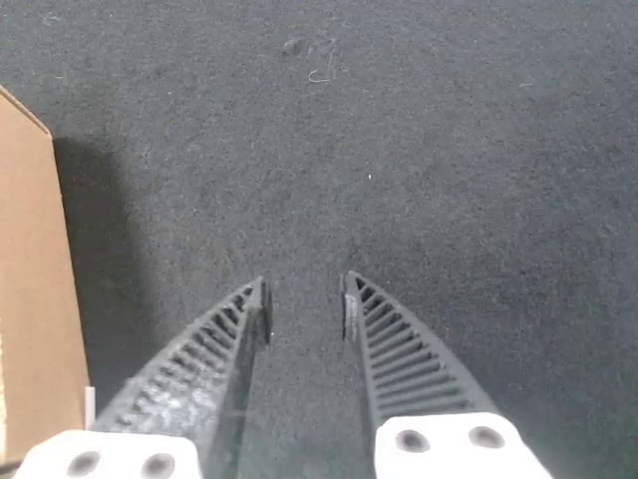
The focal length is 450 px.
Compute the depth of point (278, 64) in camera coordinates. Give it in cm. 23.8 cm
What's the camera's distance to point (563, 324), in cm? 19.0 cm
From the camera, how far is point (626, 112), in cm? 21.5 cm
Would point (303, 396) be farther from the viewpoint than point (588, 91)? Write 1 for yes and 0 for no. 0
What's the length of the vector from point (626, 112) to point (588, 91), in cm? 2.0 cm
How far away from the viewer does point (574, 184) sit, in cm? 20.8 cm
